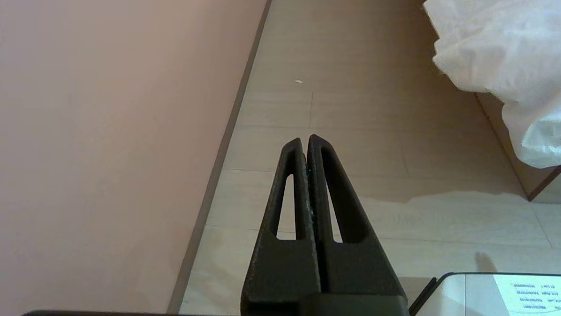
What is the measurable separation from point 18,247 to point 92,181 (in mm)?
115

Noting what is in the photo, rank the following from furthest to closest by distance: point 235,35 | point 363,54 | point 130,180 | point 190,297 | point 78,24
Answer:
1. point 363,54
2. point 235,35
3. point 190,297
4. point 130,180
5. point 78,24

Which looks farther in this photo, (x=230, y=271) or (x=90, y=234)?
(x=230, y=271)

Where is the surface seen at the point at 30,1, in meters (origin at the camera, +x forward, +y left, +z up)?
(0.298, 0.247, 0.155)

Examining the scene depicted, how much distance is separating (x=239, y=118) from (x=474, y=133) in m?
0.777

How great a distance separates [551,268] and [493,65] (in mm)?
553

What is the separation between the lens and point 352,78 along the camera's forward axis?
119.0cm

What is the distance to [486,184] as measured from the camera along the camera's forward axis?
84.8cm

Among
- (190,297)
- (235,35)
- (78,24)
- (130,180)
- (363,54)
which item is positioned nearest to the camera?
(78,24)

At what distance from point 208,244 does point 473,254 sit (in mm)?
652

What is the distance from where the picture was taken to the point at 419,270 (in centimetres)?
70.8

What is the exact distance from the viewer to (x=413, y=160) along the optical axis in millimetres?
915

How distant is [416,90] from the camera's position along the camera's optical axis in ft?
3.694

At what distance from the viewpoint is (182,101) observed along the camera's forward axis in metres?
0.651

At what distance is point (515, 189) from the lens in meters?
0.832

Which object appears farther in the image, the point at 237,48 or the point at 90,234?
the point at 237,48

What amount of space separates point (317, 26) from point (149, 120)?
3.855ft

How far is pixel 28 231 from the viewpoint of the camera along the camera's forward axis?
0.309 meters

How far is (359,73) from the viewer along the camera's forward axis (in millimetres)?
1210

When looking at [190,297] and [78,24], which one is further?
[190,297]

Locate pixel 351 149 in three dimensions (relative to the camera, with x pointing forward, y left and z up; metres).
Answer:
(0.954, -0.223, 0.028)

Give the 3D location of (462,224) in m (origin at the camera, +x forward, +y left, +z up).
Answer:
(0.776, -0.468, -0.170)

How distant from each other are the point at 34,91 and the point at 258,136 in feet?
2.356
